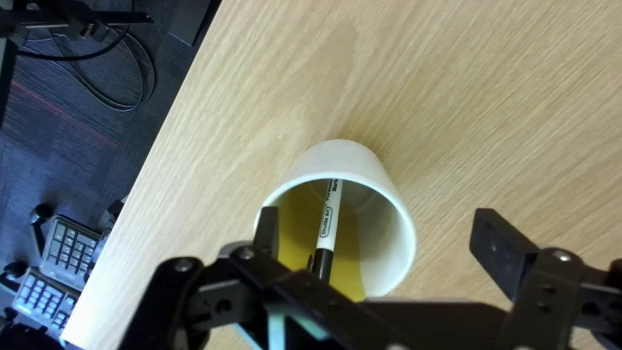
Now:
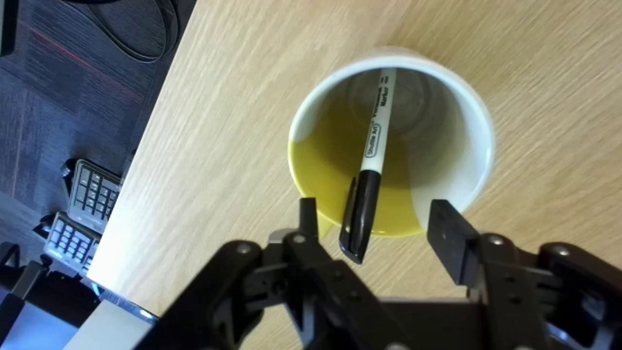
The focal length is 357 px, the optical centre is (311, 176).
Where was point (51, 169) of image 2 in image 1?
[19, 215]
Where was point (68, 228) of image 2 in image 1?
[39, 283]
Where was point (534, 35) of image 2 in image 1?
[453, 131]
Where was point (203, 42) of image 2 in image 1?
[181, 130]
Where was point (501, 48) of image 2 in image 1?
[429, 140]
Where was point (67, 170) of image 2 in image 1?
[36, 216]
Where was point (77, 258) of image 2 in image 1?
[48, 313]
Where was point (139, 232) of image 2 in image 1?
[116, 293]
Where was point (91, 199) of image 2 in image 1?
[65, 254]
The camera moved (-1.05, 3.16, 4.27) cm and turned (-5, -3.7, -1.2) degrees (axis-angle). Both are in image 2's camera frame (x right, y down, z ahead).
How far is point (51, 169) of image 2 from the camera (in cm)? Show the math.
Same point in image 1: (19, 215)
Lens distortion: small
Without the rotation = (19, 215) rotated by (5, 3.7, 1.2) degrees = (56, 177)
Parallax in y = 177 - 169 = 8 px, too small to triangulate
Depth by eye ≈ 141.4 cm
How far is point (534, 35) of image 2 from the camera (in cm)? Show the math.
Same point in image 1: (453, 131)
Lens distortion: small
Without the rotation = (453, 131) rotated by (5, 3.7, 1.2) degrees = (484, 101)
Parallax in y = 101 - 35 = 66 px
Pixels from centre = 101 - 176 = -75 px
Depth = (focal length × move down - pixels from centre × move ahead) / parallax = (357 × 3.16 - (-75) × 4.27) / 66 = (1128.12 - (-320.25)) / 66 = 1448.37 / 66 = 21.9 cm
